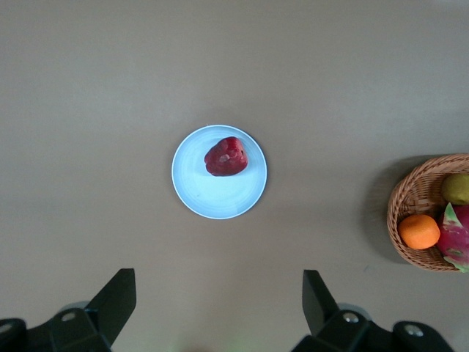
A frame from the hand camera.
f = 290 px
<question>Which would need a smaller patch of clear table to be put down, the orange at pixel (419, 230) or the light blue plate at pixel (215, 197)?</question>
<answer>the orange</answer>
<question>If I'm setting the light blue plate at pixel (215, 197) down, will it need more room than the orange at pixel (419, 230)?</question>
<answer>yes</answer>
